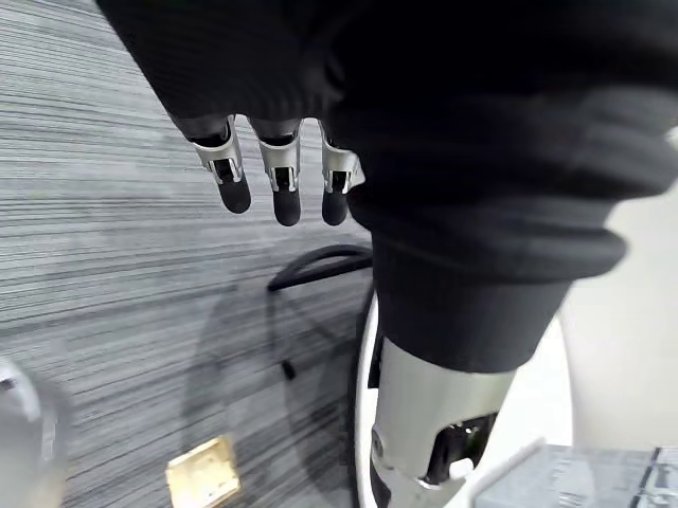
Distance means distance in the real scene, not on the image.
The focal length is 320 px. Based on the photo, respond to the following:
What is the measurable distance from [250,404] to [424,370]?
2.273ft

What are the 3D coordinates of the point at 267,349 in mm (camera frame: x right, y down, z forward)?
(-178, 190, 715)

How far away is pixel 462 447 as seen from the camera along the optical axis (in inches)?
3.19

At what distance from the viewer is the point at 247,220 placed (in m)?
0.730

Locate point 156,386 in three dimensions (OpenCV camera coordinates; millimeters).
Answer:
(-337, 216, 568)

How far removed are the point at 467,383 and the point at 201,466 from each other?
69.0cm

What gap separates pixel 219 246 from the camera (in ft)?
2.237

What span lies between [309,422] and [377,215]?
0.801 metres

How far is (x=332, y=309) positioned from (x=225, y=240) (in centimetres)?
32.5

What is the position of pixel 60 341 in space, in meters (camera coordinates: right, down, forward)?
(-0.442, 0.119, 0.495)

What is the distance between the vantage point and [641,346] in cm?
76.5

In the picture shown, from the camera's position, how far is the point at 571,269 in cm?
5.5

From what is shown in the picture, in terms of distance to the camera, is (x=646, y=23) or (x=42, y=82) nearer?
(x=646, y=23)

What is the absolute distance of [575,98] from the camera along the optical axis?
0.044 m

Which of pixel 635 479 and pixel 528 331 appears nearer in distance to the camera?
pixel 528 331

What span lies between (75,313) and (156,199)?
9.37 inches

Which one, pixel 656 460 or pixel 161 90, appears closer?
pixel 161 90

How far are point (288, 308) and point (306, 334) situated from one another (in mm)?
82

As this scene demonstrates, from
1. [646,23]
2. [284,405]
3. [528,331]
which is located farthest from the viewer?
[284,405]

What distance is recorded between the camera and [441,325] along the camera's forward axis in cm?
6.5

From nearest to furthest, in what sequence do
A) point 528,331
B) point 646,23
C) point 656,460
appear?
point 646,23 → point 528,331 → point 656,460

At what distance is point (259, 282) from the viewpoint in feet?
2.384

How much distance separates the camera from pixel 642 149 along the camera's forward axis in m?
0.048
